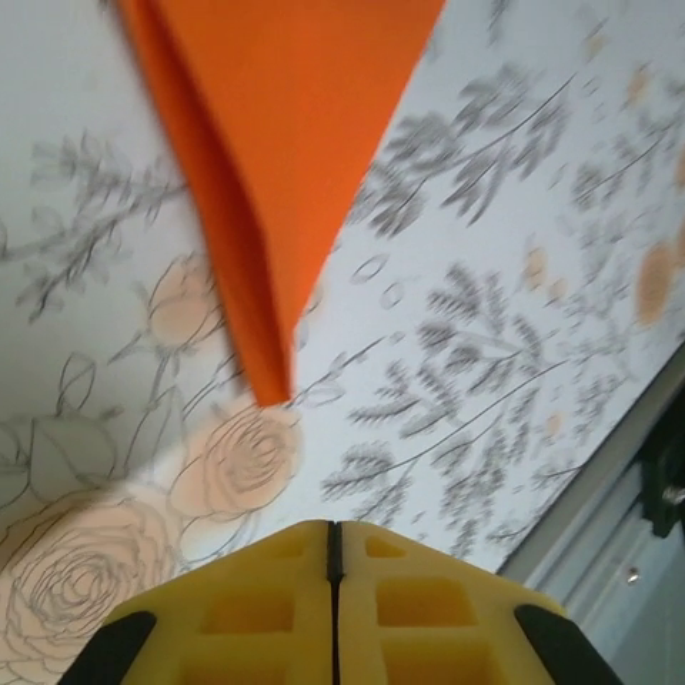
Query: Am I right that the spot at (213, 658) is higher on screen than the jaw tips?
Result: No
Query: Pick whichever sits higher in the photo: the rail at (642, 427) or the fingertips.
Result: The rail at (642, 427)
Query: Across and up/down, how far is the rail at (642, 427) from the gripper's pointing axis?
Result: Right 6.4 in and down 3.7 in
